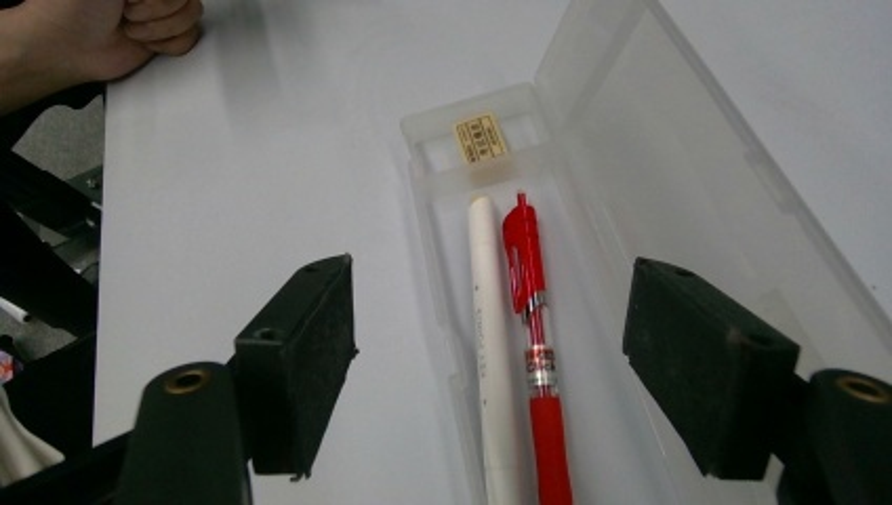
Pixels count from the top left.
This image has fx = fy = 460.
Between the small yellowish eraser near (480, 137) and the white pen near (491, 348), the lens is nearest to the white pen.
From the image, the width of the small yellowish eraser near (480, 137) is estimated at 0.02 metres.
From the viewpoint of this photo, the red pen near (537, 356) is 0.18 metres away.
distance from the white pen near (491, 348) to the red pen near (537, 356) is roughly 0.02 metres
